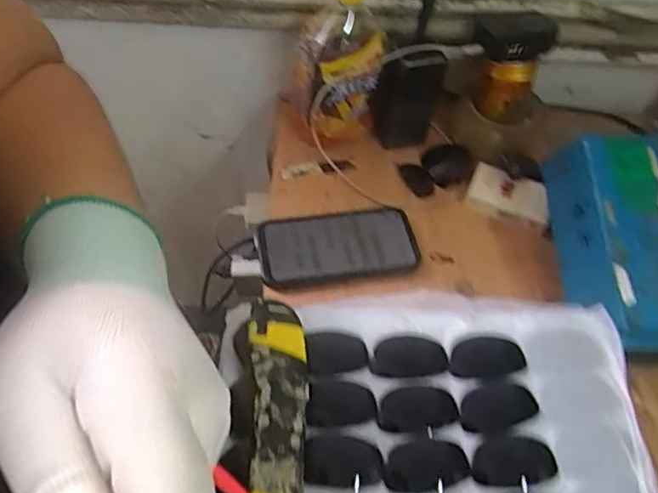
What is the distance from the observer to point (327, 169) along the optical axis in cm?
65.1

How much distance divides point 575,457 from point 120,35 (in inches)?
24.87

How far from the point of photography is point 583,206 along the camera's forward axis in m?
0.516

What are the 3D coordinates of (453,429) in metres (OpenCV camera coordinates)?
(0.082, 0.121, 0.380)

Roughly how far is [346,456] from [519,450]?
0.374ft

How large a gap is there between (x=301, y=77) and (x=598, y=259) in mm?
345

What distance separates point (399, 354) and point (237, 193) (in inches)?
22.25

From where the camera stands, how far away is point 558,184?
0.551 meters

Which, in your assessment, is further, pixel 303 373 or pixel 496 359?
pixel 496 359

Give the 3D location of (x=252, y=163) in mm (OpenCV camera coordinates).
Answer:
(-120, -131, 852)

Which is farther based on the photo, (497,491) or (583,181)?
(583,181)

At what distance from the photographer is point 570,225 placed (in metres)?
0.541

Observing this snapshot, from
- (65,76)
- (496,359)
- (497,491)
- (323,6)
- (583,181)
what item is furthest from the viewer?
(323,6)

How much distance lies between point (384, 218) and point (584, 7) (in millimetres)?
341

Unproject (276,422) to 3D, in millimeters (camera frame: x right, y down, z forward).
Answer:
(-33, 109, 350)

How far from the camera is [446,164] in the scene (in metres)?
0.682

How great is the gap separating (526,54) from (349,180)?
0.781 feet

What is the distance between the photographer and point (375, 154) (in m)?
0.685

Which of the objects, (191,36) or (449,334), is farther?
(191,36)

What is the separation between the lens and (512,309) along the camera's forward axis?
0.448 metres

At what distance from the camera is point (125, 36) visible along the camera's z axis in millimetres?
648

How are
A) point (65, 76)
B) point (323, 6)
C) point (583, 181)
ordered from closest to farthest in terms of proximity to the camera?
point (65, 76) < point (583, 181) < point (323, 6)

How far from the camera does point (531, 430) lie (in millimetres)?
383
